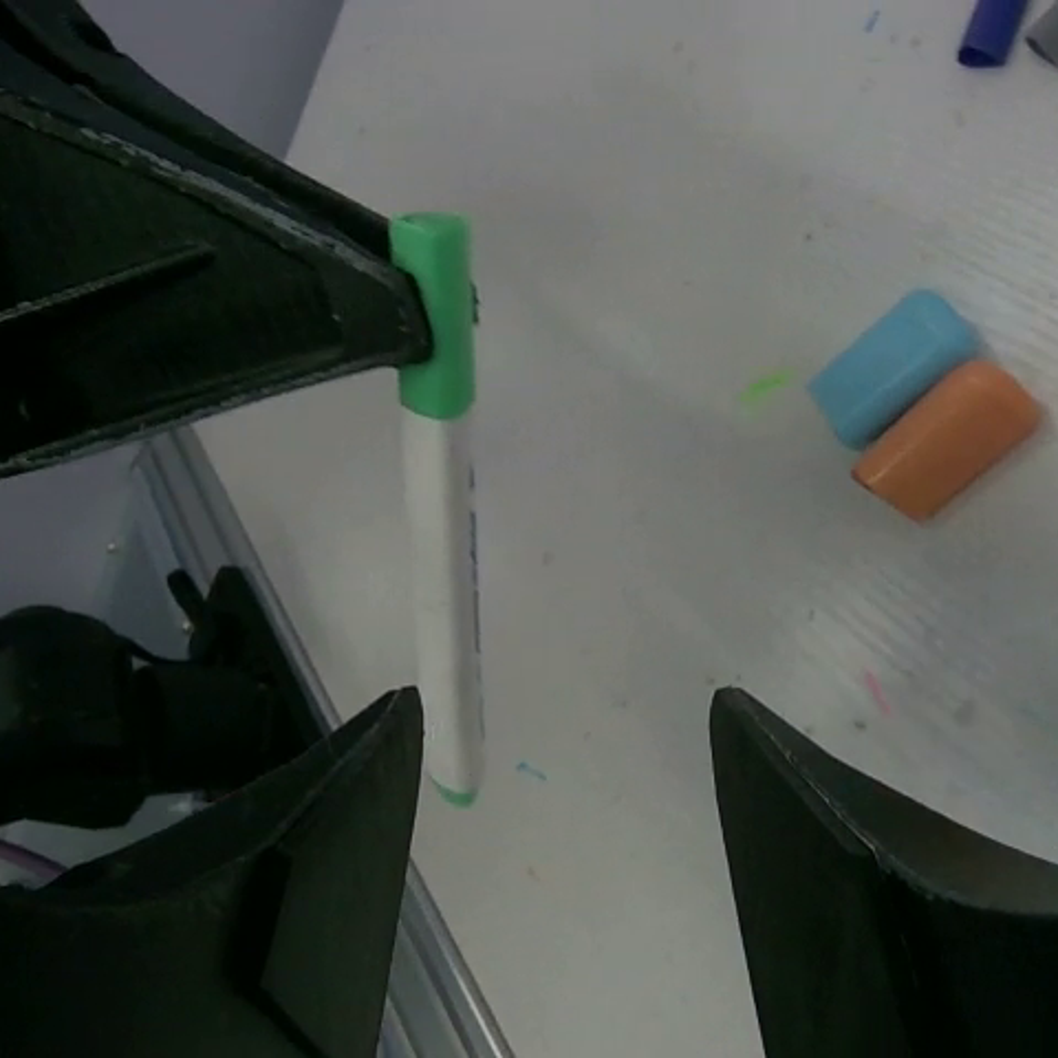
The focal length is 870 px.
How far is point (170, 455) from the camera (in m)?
0.60
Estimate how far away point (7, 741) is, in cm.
33.5
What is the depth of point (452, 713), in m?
0.17
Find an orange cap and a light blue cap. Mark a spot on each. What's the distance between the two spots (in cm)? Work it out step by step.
Orange cap: pixel (975, 417), depth ≈ 20.4 cm
Light blue cap: pixel (895, 362), depth ≈ 21.9 cm
Offset in the image plane ≈ 2.1 cm
Depth offset = 21.9 - 20.4 = 1.5 cm
Total distance = √(offset in the image plane² + depth offset²) = √(2.1² + 1.5²) = 2.6 cm
